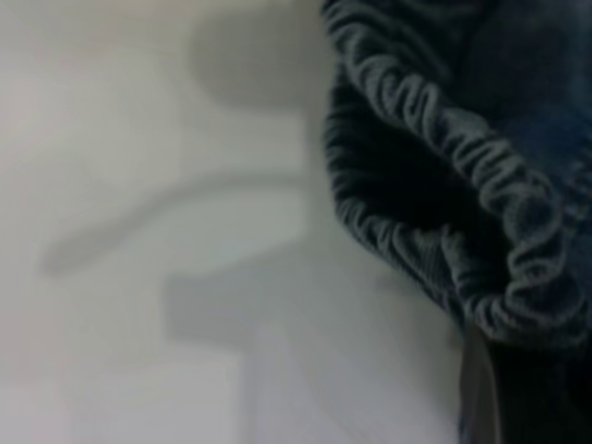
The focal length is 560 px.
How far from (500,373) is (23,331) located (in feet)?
0.475

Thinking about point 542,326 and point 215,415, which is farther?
point 215,415

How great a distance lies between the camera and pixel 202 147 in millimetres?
175

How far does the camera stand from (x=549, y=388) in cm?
9.9

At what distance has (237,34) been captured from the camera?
17.3cm

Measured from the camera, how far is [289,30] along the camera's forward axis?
0.174m

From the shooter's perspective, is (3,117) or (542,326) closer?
(542,326)

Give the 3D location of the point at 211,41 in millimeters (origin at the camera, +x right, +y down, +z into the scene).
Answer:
(-28, -57, 173)

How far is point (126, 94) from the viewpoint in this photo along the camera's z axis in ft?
0.570

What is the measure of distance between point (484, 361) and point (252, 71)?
111mm

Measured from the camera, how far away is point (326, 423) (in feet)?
0.603

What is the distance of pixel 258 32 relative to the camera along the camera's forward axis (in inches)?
6.83

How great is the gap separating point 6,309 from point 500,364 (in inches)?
5.84

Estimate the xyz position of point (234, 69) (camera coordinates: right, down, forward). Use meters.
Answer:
(-0.021, -0.049, 0.174)

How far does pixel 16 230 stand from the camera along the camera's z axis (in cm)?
17.6

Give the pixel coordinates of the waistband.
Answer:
(435, 121)
